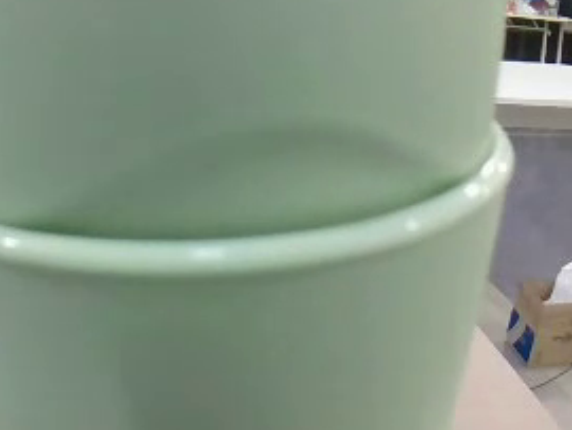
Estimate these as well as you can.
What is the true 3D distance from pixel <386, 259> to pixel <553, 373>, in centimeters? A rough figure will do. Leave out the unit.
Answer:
254
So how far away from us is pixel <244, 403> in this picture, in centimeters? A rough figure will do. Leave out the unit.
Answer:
7
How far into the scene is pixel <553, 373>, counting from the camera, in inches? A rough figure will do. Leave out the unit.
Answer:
94
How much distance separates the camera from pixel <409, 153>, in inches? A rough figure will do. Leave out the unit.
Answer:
3
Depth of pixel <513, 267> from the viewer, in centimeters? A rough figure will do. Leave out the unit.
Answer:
320
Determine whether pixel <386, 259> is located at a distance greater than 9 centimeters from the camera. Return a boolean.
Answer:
false
